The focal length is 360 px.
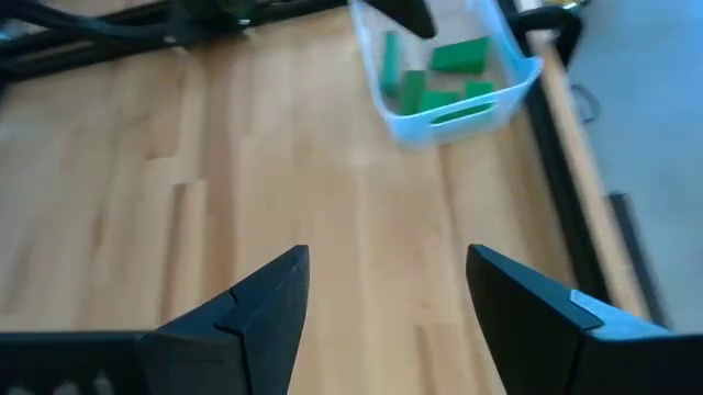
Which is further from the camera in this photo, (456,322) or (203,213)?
(203,213)

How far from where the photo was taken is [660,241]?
1.097 meters

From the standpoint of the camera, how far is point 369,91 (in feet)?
1.358

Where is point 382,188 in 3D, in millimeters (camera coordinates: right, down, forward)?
(26, -11, 371)

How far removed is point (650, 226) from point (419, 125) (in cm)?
118.0

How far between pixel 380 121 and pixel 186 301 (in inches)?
11.20

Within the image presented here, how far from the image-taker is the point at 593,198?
0.324 meters

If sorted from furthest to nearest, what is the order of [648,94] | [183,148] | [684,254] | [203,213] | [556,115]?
[648,94], [684,254], [183,148], [203,213], [556,115]

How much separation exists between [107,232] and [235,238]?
0.171m

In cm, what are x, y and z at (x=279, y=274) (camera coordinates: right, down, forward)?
(-1.8, 1.8, 8.3)

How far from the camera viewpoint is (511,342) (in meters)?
0.080

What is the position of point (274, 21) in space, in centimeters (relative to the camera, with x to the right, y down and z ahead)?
(-11.5, -24.2, 48.2)

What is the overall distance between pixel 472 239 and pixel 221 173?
0.947 feet

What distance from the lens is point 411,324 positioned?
1.054 ft

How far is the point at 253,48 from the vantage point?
18.65 inches

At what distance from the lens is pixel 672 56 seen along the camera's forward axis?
128.8cm

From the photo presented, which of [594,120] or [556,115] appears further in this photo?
[594,120]

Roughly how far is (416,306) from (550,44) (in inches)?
12.21

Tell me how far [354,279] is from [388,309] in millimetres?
43

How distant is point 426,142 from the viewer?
0.377m

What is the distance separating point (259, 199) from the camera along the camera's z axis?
1.294 feet

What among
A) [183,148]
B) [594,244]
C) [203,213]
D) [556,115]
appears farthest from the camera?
[183,148]

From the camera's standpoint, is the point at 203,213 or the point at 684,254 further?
the point at 684,254
